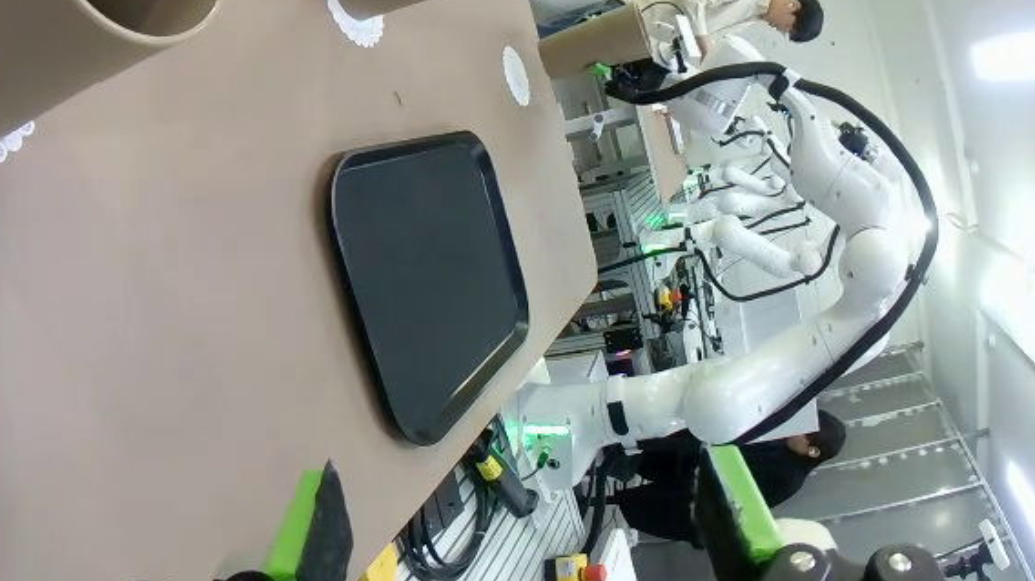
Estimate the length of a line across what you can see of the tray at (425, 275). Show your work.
Actual size ~ 26.3 cm
Opposite edges: (395, 144), (467, 410)
Apparent size = sqrt((467 - 395)**2 + (410 - 144)**2) = 276 px
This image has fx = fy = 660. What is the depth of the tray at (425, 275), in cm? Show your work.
Depth = focal length * actual size / apparent size = 660 * 26.3 / 276 = 62.9 cm
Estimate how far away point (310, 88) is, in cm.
50.9
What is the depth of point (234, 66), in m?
0.43
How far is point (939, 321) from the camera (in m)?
4.34
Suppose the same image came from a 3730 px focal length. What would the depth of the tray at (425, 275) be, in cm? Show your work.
Depth = focal length * actual size / apparent size = 3730 * 26.3 / 276 = 355.4 cm
